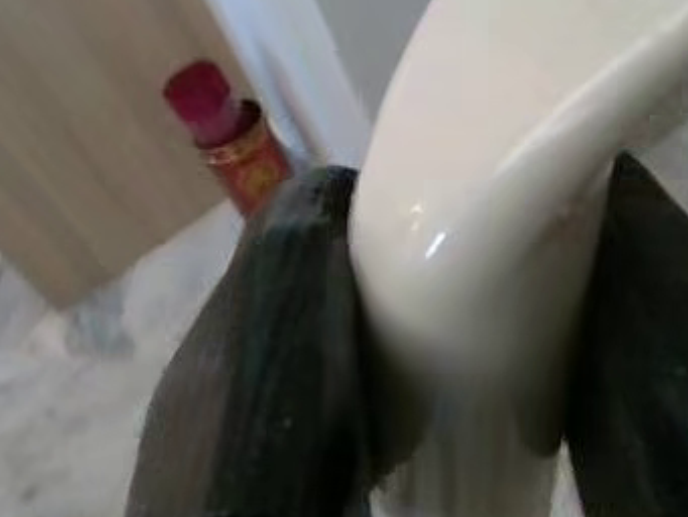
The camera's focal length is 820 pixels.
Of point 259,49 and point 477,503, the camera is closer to point 477,503.
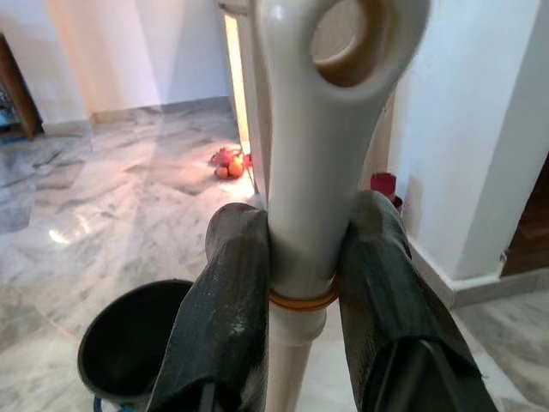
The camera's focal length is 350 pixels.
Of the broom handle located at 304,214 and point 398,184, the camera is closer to the broom handle located at 304,214.
